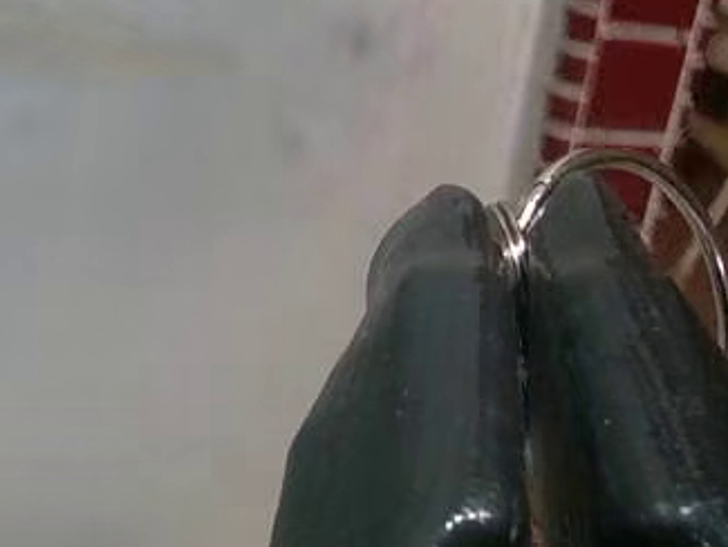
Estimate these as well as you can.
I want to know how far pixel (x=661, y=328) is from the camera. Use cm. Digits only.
6.8
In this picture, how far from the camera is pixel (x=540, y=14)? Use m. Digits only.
0.439
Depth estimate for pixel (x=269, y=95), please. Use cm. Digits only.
44.3
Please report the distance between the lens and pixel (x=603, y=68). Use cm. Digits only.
42.4
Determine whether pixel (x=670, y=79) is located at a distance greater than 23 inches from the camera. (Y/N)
N
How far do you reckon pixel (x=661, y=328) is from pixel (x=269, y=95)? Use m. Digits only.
0.391
